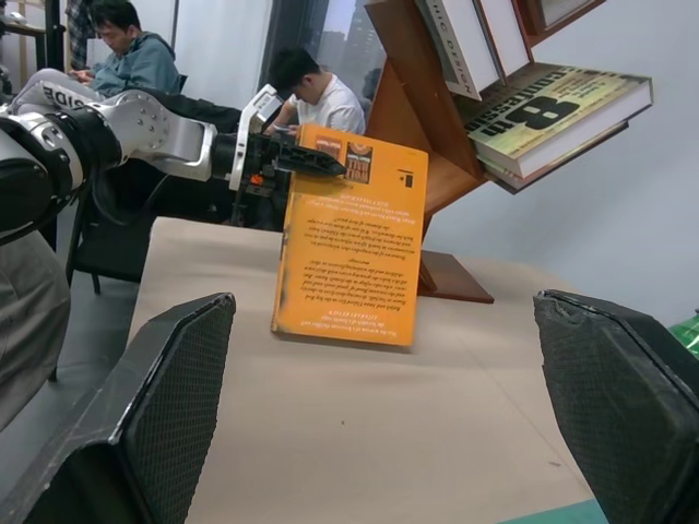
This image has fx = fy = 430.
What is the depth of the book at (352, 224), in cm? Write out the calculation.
Actual span ≈ 24.2 cm
Edges: (341, 338), (362, 136)
Span in the image = √((362 - 341)² + (338 - 136)²) = 203 px
Depth = focal length · actual span / span in the image = 430 · 24.2 / 203 = 51.3 cm
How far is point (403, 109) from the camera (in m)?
0.664
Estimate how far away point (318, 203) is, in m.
0.492
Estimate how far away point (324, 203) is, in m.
0.493
